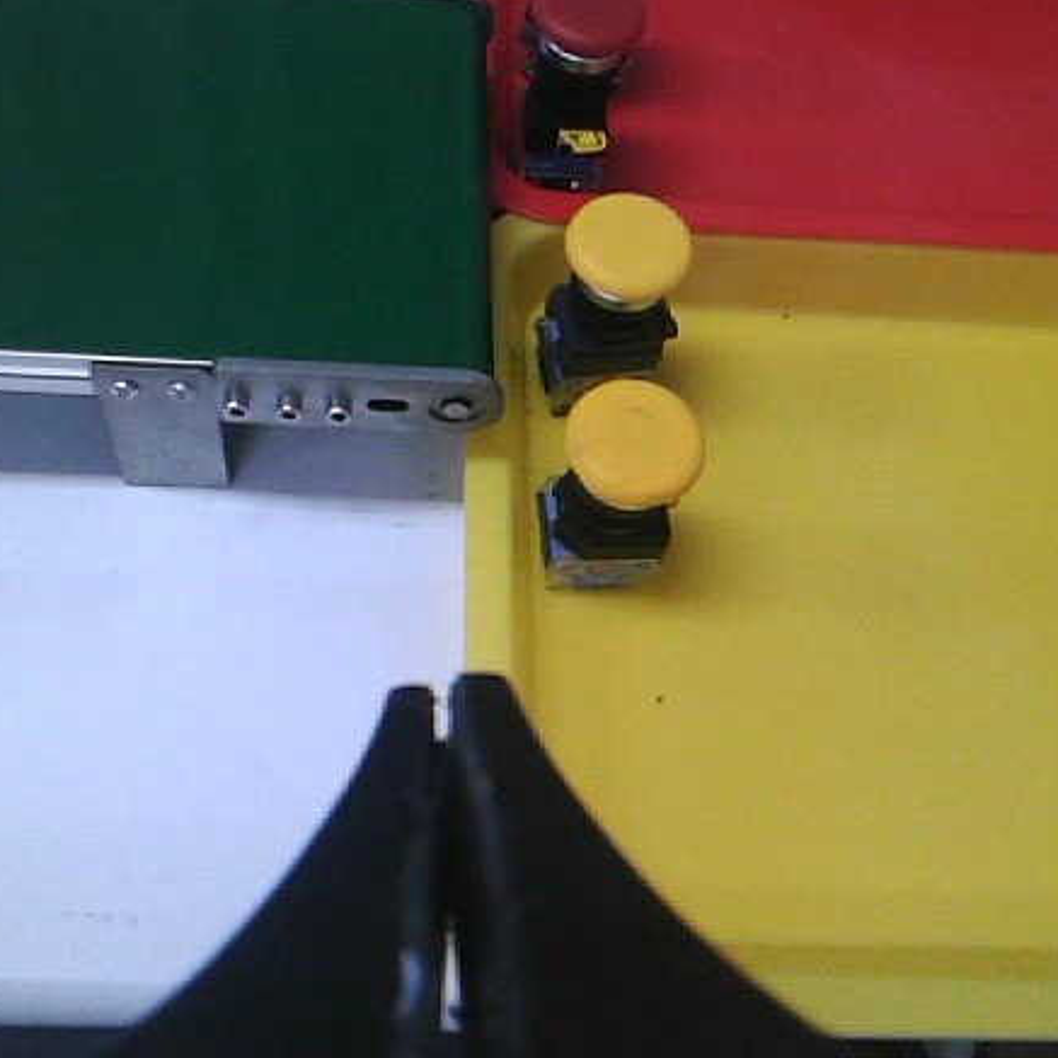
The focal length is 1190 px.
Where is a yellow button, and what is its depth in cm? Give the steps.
Location: (633, 439)
Opposite edges: (567, 444), (703, 444)
Size in pixels = 703 - 567 = 136 px
True size ≈ 3.6 cm
Distance from the camera = focal length × true size / size in pixels = 1190 × 3.6 / 136 = 31.5 cm
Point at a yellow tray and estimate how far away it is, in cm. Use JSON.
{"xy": [897, 729], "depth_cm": 35.8}
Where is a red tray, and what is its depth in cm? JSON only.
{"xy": [989, 71], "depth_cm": 50.3}
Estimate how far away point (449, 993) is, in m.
0.143
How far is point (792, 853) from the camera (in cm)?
33.9
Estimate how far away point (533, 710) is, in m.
0.354
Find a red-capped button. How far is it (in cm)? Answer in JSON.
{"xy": [589, 15], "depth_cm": 39.1}
